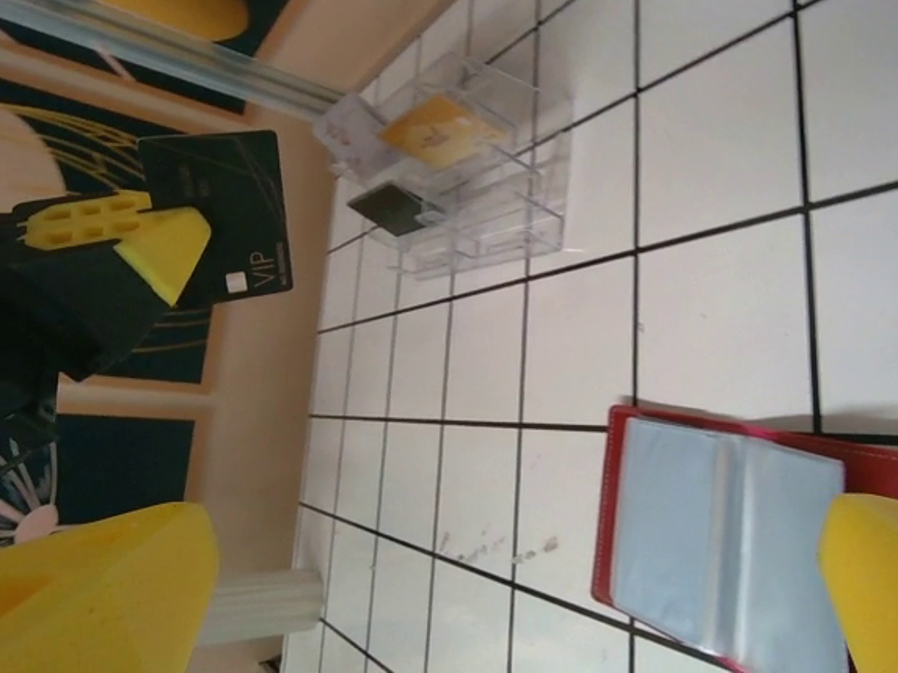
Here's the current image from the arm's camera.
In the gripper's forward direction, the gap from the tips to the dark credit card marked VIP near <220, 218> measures 19.5 centimeters.
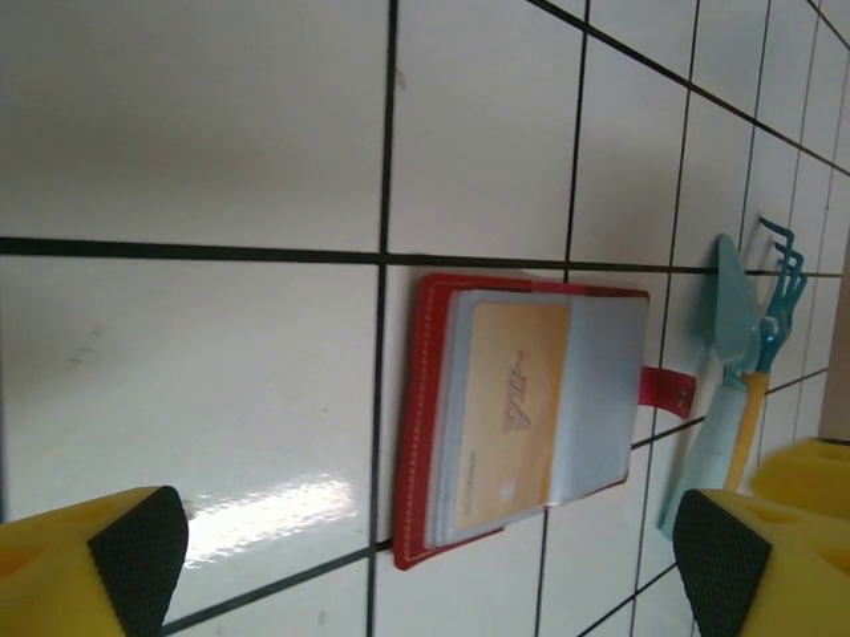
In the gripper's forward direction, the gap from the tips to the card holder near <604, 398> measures 13.7 centimeters.
